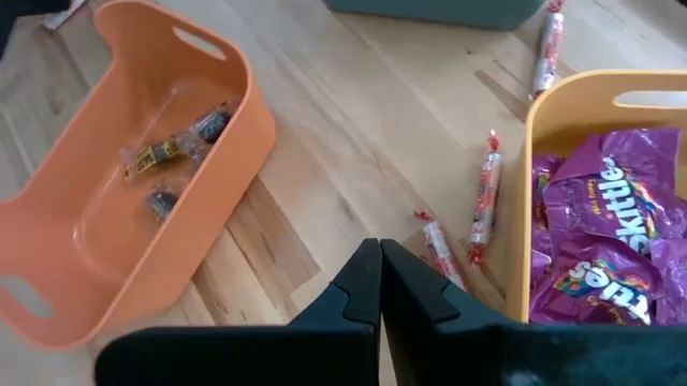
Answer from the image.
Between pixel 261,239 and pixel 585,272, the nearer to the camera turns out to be pixel 585,272.
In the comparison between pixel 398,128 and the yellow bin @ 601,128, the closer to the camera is the yellow bin @ 601,128.
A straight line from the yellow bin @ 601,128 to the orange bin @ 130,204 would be 34.3 cm long.
